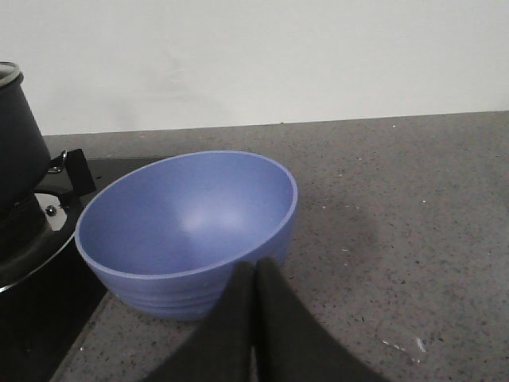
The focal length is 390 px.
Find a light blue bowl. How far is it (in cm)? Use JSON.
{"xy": [163, 235], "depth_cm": 31.9}
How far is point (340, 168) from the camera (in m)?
0.424
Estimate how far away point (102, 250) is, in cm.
26.6
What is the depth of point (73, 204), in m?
0.394
